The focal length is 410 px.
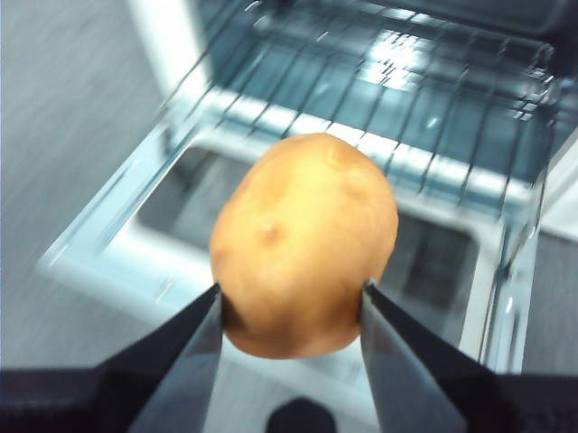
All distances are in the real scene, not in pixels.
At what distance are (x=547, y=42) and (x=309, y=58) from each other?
0.184 meters

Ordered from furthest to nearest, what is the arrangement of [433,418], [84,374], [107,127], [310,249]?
1. [107,127]
2. [310,249]
3. [433,418]
4. [84,374]

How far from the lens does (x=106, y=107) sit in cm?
38.2

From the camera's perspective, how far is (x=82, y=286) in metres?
0.296

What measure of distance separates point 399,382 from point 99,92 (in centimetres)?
39.7

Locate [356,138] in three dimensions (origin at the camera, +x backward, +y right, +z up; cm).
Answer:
(-29.2, 4.3, 5.5)

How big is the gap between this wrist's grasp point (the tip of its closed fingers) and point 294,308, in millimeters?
22

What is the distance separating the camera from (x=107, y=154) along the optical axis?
0.355 meters

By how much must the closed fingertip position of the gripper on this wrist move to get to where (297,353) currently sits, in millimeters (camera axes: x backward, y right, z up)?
(13, 1, -15)

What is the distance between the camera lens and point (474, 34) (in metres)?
0.329

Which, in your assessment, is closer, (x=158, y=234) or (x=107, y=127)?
(x=158, y=234)

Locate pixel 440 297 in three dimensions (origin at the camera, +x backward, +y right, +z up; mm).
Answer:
(-276, 97, -56)

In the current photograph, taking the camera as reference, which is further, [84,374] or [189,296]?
[189,296]

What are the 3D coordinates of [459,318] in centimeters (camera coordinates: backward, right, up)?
(-26.7, 10.6, -6.8)

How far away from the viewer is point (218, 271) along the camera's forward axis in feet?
0.405

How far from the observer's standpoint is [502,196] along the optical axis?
28.0 centimetres

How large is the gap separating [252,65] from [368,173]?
0.252m

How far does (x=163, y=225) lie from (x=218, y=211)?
0.043 metres

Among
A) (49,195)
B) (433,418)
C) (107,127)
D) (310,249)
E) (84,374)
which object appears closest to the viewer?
(84,374)

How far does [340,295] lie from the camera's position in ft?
0.385

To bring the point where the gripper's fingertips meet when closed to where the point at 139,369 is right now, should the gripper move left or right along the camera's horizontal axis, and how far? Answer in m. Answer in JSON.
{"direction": "left", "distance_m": 0.030}

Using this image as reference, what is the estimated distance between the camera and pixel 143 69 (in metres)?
0.407

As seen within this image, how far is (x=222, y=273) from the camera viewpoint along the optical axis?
0.395 ft

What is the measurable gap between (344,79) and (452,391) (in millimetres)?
306

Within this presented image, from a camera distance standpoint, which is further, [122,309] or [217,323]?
[122,309]

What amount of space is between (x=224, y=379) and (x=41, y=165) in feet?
0.794

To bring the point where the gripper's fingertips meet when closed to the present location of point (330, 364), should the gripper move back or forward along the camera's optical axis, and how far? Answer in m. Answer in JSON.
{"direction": "forward", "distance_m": 0.132}
